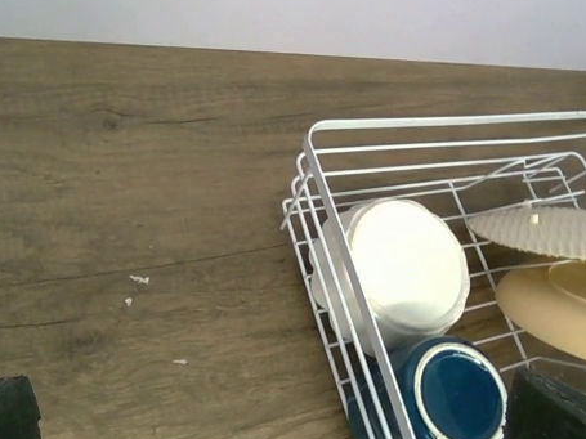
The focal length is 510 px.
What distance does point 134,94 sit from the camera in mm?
459

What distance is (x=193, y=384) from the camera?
1.220 ft

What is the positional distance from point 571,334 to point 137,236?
13.72 inches

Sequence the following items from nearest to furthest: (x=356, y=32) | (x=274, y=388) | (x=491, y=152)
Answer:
(x=274, y=388), (x=356, y=32), (x=491, y=152)

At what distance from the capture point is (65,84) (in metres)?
0.43

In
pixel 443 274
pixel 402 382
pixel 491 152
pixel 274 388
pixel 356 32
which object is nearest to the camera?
pixel 402 382

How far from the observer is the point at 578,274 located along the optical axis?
1.453 ft

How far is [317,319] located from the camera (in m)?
0.42

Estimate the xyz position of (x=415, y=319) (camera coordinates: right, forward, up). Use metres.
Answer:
(0.094, 0.395, -0.078)

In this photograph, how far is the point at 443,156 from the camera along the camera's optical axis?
580 mm

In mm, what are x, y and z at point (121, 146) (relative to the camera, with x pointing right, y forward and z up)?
(-149, 432, 64)

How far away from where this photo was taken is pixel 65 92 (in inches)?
17.01

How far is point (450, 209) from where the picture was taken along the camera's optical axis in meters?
0.55

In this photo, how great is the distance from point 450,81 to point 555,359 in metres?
0.35

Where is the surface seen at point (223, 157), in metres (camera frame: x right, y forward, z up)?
(-0.065, 0.467, 0.057)

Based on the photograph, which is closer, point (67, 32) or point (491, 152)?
point (67, 32)

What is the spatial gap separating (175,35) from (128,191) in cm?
17.4

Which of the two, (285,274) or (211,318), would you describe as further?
(285,274)

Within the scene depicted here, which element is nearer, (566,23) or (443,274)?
(443,274)

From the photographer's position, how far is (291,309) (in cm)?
42.8

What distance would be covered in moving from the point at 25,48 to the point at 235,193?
0.23m

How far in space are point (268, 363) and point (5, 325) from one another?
19.5 cm

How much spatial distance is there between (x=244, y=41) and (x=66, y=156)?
0.22 meters
